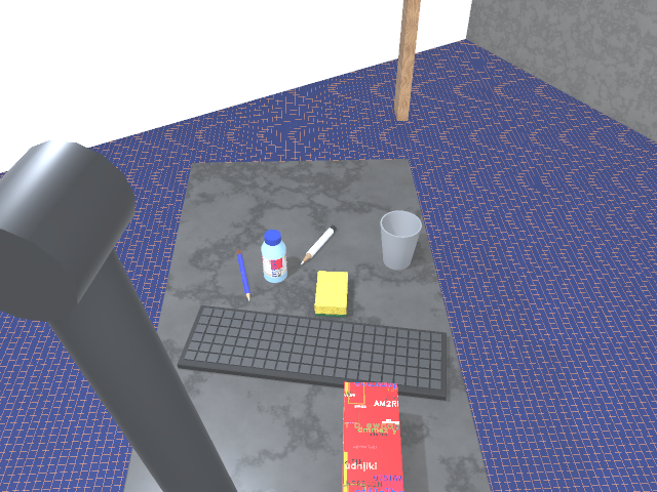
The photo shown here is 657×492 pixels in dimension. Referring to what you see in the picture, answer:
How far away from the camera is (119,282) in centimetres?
37.1

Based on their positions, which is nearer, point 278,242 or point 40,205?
point 40,205

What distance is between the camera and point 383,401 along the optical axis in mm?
855

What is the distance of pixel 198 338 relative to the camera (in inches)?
39.74

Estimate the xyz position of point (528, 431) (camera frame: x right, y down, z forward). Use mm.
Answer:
(603, 559, 1798)

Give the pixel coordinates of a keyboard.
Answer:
(316,351)

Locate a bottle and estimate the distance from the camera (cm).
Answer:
[274, 256], 108.3 cm

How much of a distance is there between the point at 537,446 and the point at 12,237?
1.759 m

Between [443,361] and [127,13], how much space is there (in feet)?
7.565

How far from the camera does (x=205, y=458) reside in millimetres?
499

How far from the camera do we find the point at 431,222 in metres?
2.506

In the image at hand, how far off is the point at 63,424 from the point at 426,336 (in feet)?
4.288

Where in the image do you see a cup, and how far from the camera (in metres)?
(396,245), 1.100 metres

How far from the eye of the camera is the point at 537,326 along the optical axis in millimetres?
2096

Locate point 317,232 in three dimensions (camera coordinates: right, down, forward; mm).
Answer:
(-22, -29, 1235)

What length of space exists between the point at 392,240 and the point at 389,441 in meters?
0.397

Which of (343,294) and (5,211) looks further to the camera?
(343,294)

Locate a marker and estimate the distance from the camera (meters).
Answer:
(319, 243), 1.190 meters

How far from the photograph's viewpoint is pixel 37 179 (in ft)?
1.064

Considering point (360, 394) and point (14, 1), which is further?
point (14, 1)

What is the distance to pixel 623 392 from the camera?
189.8 cm
